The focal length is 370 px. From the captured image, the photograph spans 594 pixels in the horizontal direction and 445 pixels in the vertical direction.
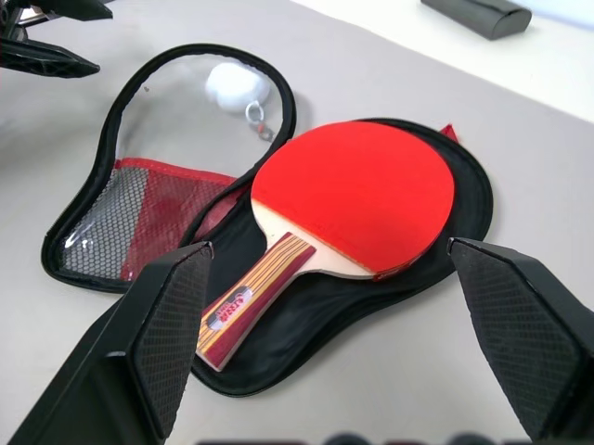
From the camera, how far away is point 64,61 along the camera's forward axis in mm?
308

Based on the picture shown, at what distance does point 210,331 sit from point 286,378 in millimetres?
51

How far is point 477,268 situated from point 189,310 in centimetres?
7.1

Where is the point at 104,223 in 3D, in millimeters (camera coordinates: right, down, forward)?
(-149, -1, 287)

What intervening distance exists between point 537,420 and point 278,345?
15.8 centimetres

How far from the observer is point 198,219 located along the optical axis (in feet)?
0.889

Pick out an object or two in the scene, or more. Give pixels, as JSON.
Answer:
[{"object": "case", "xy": [465, 232]}]

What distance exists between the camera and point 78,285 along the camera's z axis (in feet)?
0.833

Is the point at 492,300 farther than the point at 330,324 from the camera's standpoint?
No

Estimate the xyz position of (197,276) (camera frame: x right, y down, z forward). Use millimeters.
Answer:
(-24, 13, 92)

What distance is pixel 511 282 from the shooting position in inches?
2.97

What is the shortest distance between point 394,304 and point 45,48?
1.117 feet

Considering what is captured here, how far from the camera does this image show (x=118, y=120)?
0.340m

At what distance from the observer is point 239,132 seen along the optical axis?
0.353 m

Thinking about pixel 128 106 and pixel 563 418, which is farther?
pixel 128 106

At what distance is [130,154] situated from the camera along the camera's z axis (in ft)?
1.126

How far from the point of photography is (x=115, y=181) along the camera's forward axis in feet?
1.024

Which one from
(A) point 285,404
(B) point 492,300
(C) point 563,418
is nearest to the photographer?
(C) point 563,418
